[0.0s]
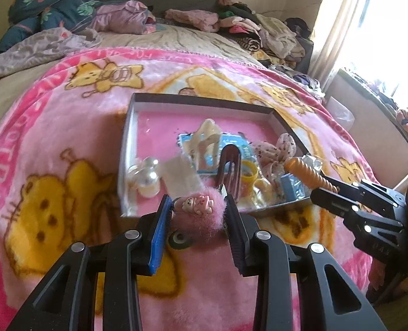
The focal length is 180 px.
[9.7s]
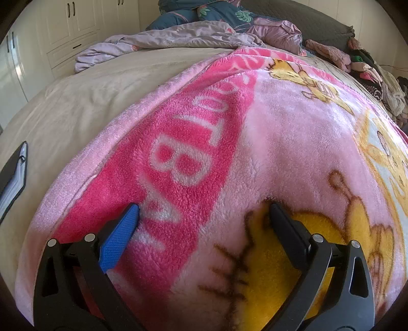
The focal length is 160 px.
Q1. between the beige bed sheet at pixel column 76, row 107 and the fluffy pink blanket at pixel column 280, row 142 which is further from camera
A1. The beige bed sheet.

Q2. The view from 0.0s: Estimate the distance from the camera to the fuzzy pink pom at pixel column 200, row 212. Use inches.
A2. 3.8 in.

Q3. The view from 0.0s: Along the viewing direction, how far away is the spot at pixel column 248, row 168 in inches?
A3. 10.4 in.

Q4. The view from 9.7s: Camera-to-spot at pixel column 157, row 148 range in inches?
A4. 4.8 in.

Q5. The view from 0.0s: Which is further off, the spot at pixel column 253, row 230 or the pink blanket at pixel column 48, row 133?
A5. The pink blanket at pixel column 48, row 133.

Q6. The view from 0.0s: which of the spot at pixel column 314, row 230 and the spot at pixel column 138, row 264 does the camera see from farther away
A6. The spot at pixel column 314, row 230.

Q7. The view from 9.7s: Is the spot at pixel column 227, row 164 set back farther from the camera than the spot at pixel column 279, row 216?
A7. Yes.

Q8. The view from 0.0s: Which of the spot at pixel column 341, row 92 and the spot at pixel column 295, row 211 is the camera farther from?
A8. The spot at pixel column 341, row 92.

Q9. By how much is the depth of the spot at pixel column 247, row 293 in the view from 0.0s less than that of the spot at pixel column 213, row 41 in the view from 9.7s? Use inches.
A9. 11.9 in.

